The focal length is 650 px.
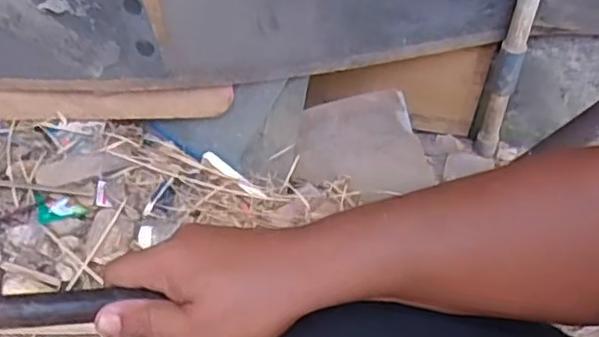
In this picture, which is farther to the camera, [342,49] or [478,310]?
[342,49]

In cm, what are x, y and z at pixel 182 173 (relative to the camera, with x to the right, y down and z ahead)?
(-17.5, 0.7, 97.7)

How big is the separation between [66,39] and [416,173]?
1.796 ft

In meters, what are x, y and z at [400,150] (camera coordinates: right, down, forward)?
(0.153, -0.027, 0.988)

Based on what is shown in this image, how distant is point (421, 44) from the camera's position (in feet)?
2.915

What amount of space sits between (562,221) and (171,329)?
228 mm

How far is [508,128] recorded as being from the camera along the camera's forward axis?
1.023 metres

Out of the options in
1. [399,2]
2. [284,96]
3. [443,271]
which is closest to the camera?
[443,271]

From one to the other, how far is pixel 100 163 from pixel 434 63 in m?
0.512

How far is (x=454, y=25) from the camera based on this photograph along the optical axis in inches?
34.25

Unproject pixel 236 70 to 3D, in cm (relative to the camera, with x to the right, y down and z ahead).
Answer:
(-8.7, -13.6, 90.4)

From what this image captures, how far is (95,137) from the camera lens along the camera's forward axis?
1.016m

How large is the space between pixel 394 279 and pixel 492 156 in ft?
2.353

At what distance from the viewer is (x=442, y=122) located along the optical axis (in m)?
1.039

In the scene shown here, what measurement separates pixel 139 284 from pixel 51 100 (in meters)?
0.722

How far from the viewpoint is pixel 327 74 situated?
91.3 cm

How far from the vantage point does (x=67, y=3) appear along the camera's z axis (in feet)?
2.894

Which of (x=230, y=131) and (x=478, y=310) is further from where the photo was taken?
(x=230, y=131)

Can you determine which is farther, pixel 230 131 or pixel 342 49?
pixel 230 131

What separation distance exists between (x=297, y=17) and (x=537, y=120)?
1.402 feet

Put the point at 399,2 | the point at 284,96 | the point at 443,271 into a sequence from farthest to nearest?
1. the point at 284,96
2. the point at 399,2
3. the point at 443,271

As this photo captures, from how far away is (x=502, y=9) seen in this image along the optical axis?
2.800 feet

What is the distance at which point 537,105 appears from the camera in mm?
993
